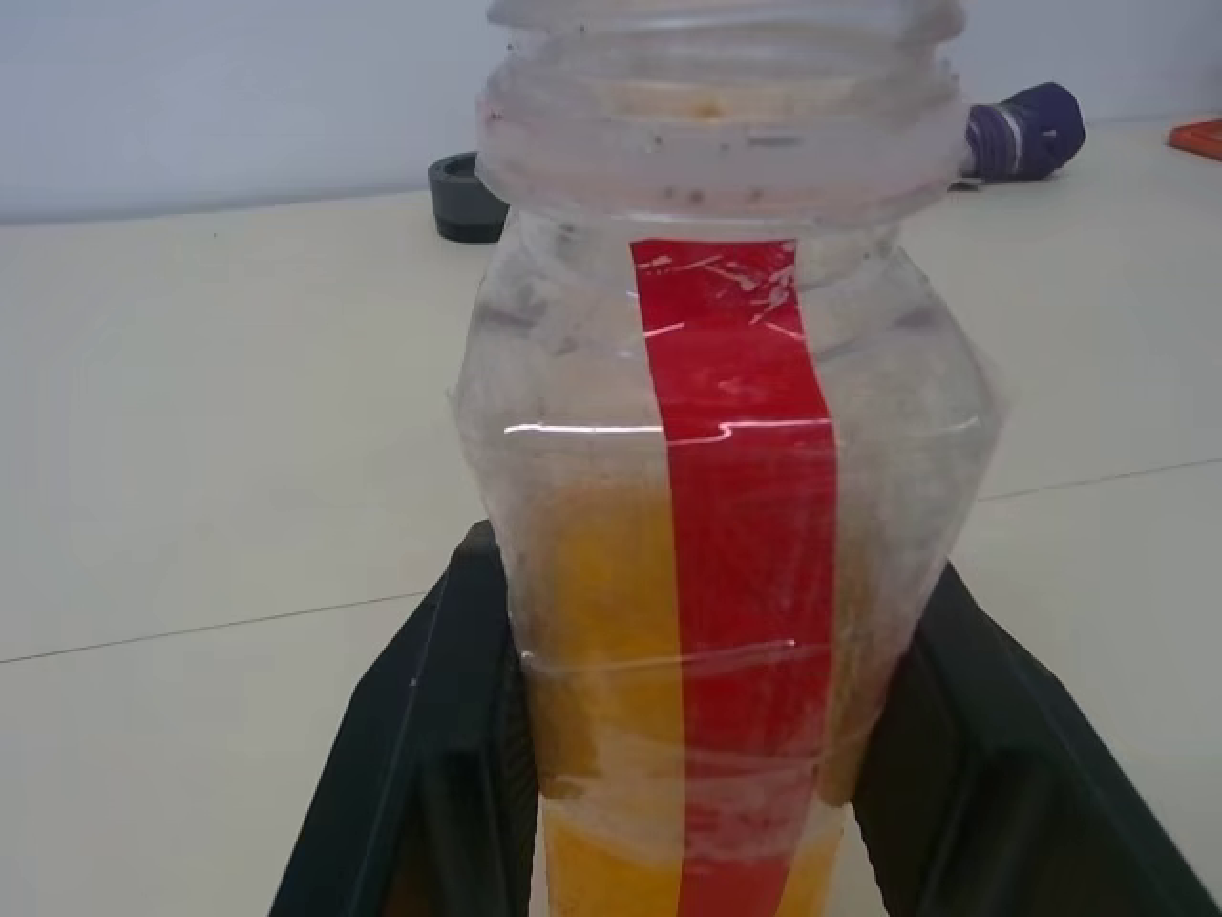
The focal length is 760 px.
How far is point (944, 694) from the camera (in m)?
0.061
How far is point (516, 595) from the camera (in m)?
0.066
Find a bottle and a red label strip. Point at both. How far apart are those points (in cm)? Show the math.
Bottle: pixel (778, 514), depth ≈ 5.7 cm
Red label strip: pixel (736, 383), depth ≈ 6.0 cm
Difference across the image ≈ 1.1 cm
Depth difference = 6.0 − 5.7 = 0.3 cm
Distance = √(difference across the image² + depth difference²) = √(1.1² + 0.3²) = 1.1 cm
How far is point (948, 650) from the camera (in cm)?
6.4
